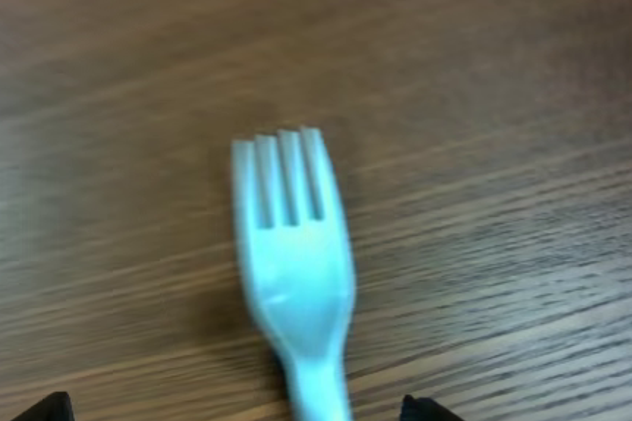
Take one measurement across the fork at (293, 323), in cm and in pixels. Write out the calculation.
Real span ≈ 2.3 cm
Edge pixels: (262, 329), (350, 314)
Span in pixels = sqrt((350 - 262)^2 + (329 - 314)^2) = 89 px
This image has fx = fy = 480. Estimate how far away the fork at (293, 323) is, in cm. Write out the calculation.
Depth = focal length * real span / span in pixels = 480 * 2.3 / 89 = 12.4 cm
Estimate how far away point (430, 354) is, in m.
0.13
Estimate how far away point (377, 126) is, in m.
0.12
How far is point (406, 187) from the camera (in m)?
0.12
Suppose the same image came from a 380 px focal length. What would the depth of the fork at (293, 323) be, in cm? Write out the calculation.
Depth = focal length * real span / span in pixels = 380 * 2.3 / 89 = 9.8 cm
